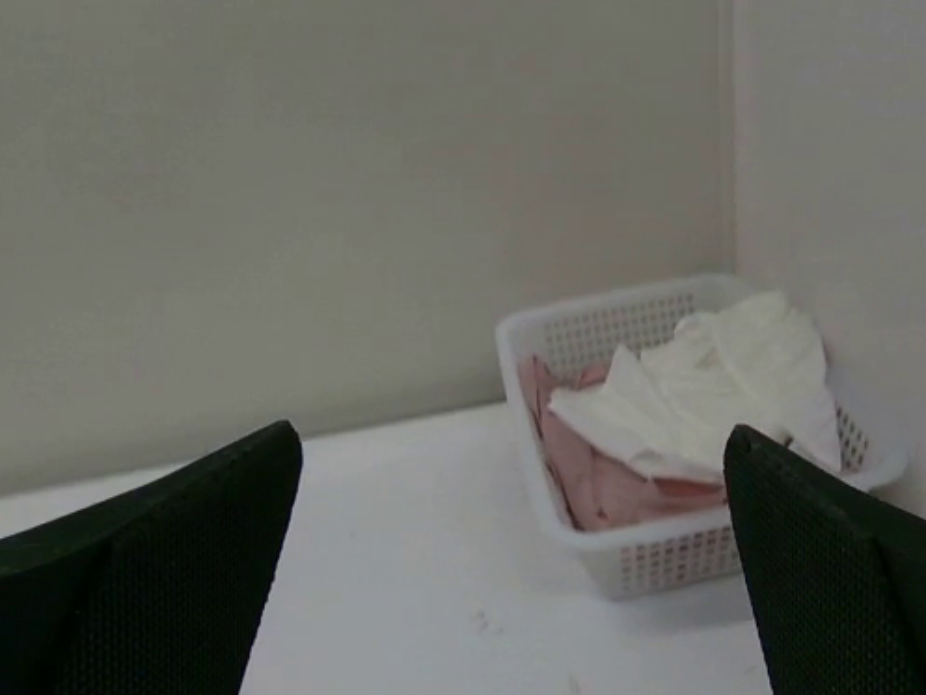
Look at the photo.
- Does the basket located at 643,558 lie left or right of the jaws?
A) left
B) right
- B
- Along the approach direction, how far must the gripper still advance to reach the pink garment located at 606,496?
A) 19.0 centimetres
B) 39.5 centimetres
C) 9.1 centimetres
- A
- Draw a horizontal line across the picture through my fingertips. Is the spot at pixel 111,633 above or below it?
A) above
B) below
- B
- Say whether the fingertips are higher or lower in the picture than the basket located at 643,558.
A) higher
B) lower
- A
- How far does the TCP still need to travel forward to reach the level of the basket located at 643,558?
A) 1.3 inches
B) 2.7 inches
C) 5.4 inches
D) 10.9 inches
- C
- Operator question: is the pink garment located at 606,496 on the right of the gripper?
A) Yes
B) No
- A
